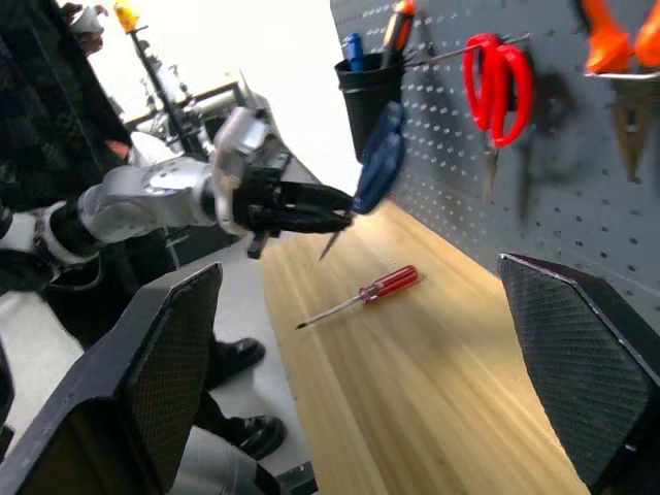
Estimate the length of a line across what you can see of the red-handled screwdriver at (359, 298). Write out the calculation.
Real size ≈ 17.9 cm
Edge pixels: (296, 329), (417, 271)
Apparent size = √((417 − 296)² + (329 − 271)²) = 134 px
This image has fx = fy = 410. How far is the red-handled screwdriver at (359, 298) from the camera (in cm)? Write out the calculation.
Depth = focal length × real size ÷ apparent size = 410 × 17.9 ÷ 134 = 54.8 cm
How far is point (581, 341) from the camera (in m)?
0.072
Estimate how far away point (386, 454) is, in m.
0.346
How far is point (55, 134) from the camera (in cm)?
71.5
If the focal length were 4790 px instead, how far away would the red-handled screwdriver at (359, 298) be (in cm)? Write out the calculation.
Depth = focal length × real size ÷ apparent size = 4790 × 17.9 ÷ 134 = 639.9 cm
